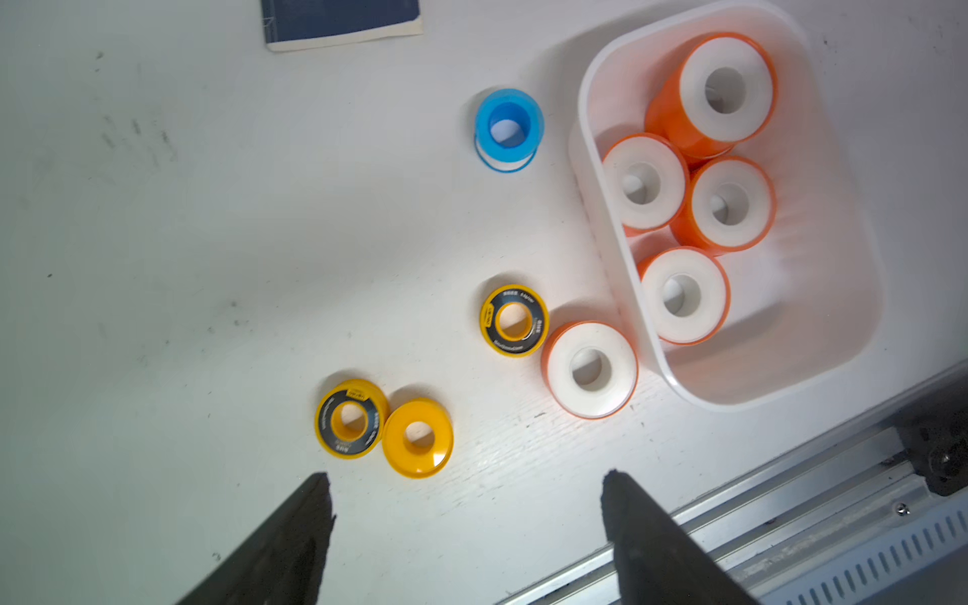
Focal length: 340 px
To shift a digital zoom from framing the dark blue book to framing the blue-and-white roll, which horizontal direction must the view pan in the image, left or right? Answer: right
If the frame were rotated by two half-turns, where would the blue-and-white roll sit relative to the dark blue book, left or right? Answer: right
